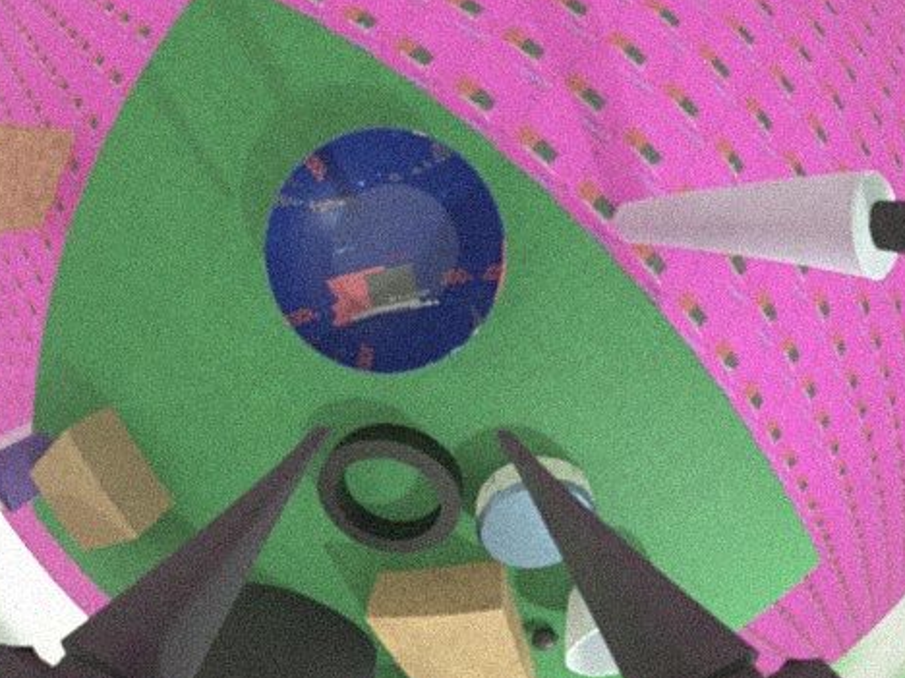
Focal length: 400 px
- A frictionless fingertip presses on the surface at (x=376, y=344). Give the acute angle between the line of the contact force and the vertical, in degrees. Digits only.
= 56
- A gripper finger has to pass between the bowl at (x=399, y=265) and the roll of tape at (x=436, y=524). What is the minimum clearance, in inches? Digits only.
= 2.2
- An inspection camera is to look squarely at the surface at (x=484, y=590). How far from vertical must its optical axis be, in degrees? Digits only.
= 90
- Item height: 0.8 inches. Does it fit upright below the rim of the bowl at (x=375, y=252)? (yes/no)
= yes
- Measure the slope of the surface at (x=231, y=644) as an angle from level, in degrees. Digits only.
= 83
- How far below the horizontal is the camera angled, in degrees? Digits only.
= 74
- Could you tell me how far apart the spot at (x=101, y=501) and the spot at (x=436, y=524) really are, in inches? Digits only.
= 12.6
